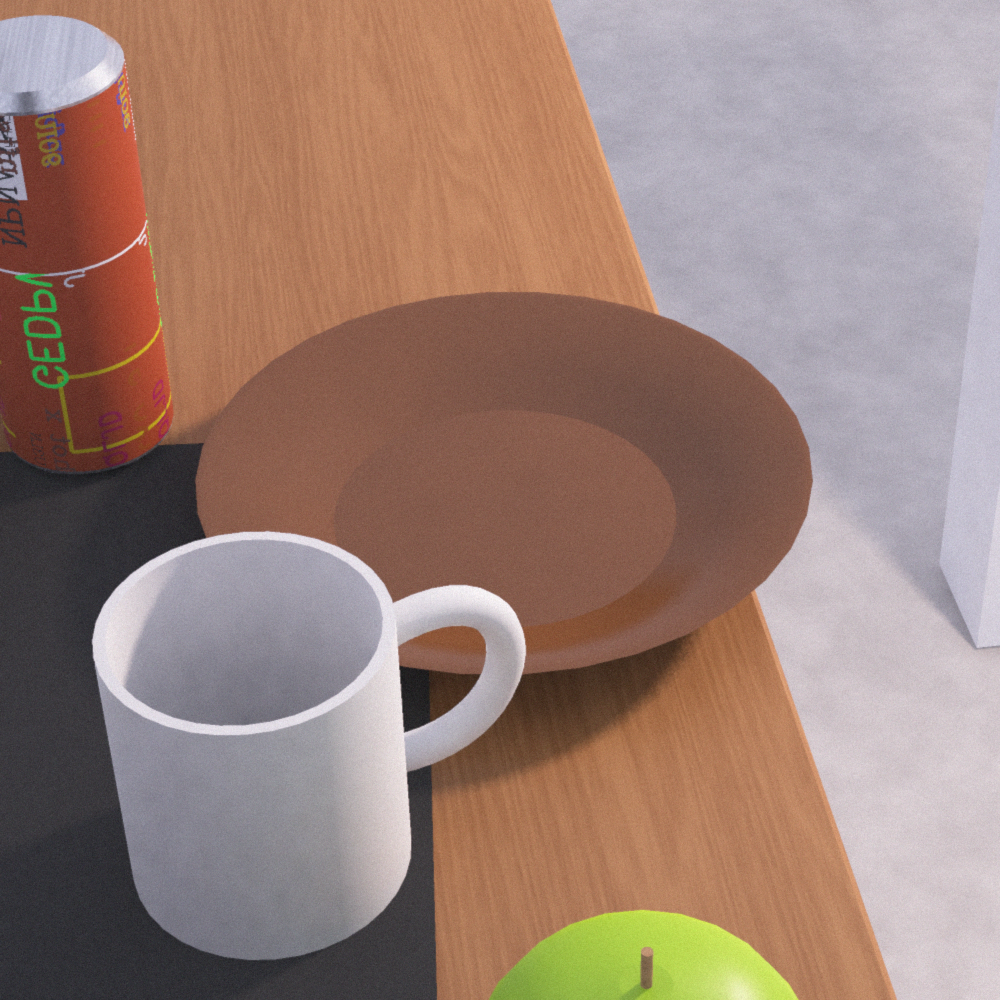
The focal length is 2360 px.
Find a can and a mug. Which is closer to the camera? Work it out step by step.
Can: pixel (75, 256), depth ≈ 67.6 cm
Mug: pixel (289, 789), depth ≈ 54.3 cm
Depths: 54.3 < 67.6
Answer: mug
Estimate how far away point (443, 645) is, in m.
0.646
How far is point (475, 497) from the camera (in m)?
0.710
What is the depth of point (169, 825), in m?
0.555
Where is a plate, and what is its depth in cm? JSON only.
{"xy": [522, 468], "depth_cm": 72.0}
